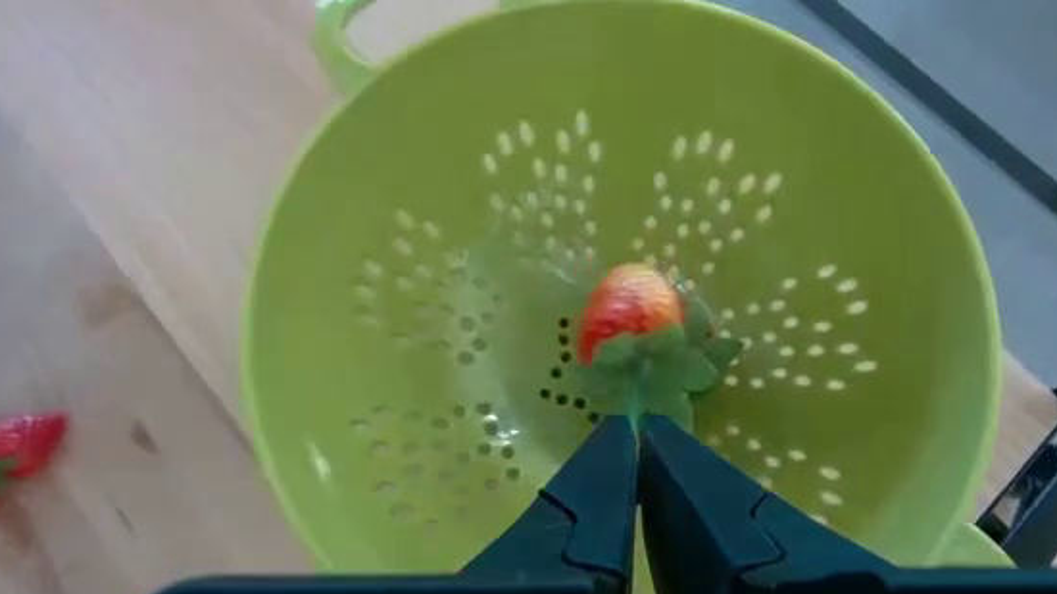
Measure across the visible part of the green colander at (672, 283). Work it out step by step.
True size: about 14.9 cm
Edges: (253, 289), (991, 279)
Apparent size = sqrt((991 - 253)^2 + (289 - 279)^2) = 738 px
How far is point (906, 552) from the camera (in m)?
0.117
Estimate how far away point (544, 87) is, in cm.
16.1
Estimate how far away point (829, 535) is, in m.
0.066
